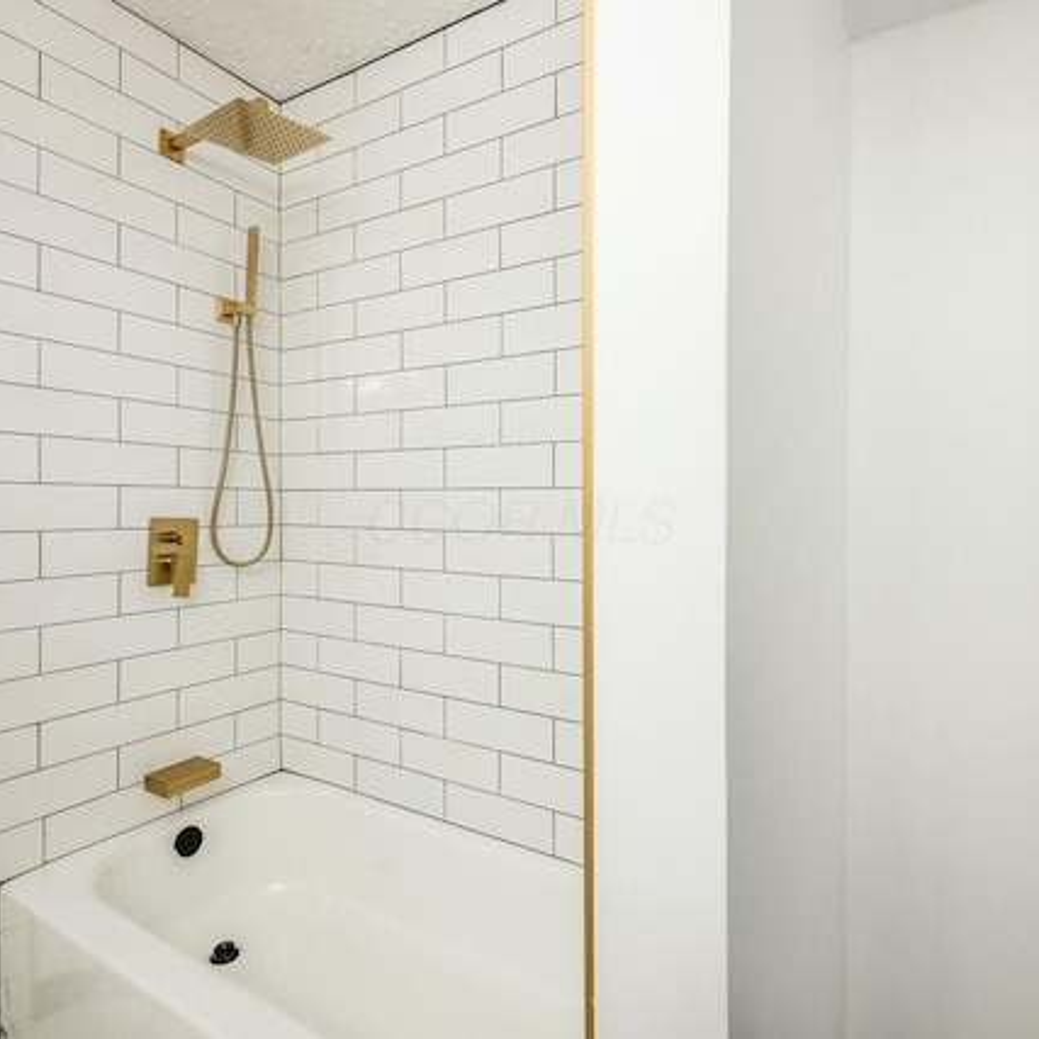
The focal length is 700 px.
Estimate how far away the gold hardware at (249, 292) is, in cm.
186.4
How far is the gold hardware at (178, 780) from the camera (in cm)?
172.8
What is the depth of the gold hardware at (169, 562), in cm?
173.2
